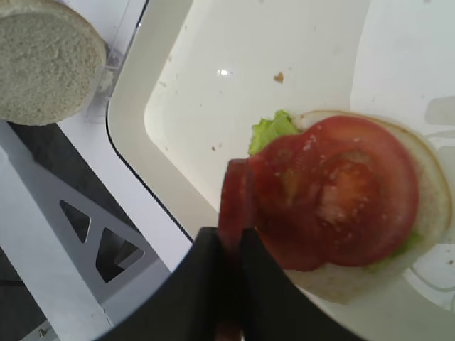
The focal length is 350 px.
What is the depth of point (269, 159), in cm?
16.3
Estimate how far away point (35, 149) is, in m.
0.345
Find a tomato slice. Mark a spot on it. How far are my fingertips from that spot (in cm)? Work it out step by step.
Where the fingertips would meet: pixel (228, 255), depth ≈ 11.9 cm
Tomato slice: pixel (337, 190), depth ≈ 14.4 cm
Ahead = object depth − fingertip depth = 14.4 − 11.9 = 2.5 cm
Right of the fingertips ≈ 4.5 cm
Down from the fingertips ≈ -2.0 cm
Total distance = √(ahead² + right² + down²) = √(2.5² + 4.5² + (-2.0)²) = 5.5 cm
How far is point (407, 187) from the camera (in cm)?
13.3
